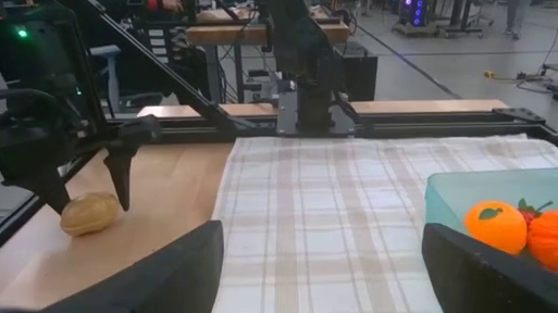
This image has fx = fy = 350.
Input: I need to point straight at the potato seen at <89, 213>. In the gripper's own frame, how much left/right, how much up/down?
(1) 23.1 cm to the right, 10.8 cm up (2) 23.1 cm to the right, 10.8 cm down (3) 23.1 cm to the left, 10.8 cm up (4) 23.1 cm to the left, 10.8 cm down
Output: (4) 23.1 cm to the left, 10.8 cm down
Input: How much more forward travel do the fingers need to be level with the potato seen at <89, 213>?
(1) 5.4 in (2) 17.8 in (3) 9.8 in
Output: (3) 9.8 in
